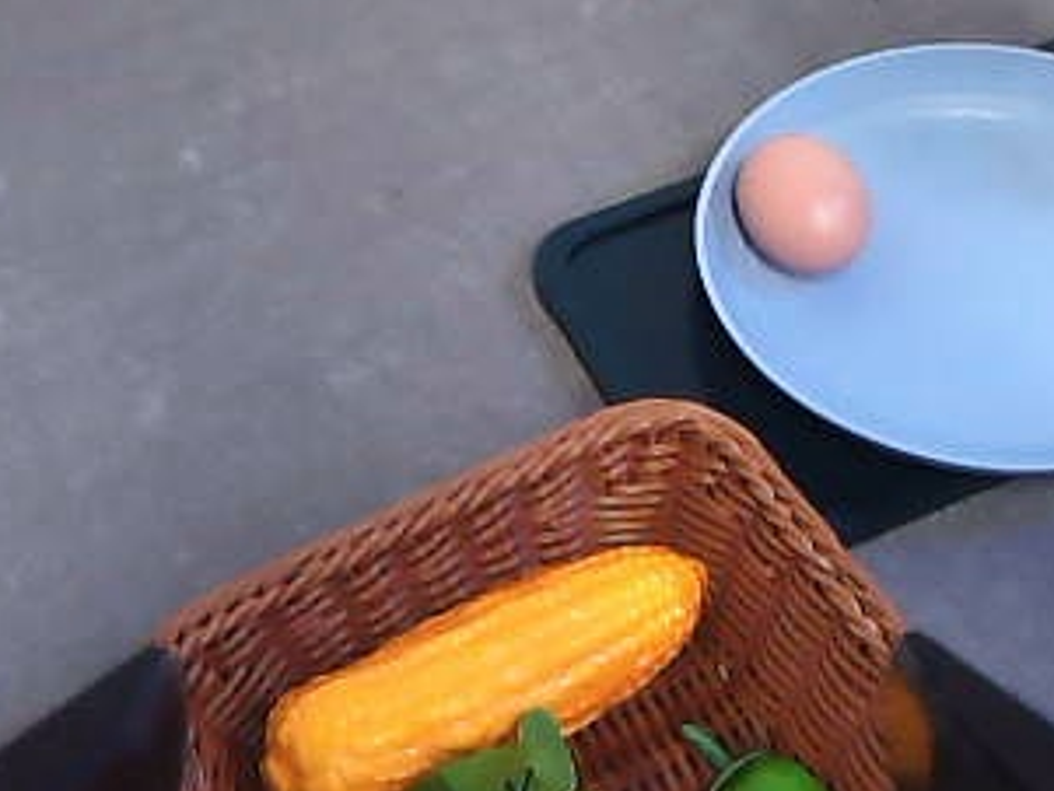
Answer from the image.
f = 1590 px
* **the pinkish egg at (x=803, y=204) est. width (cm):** 4.7
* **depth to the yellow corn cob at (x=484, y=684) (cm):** 43.5
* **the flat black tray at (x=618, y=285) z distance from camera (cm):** 59.6
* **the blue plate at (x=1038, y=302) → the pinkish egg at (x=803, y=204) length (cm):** 9.4
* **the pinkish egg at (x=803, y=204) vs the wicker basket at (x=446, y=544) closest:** wicker basket
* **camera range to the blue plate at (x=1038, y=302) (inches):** 22.8
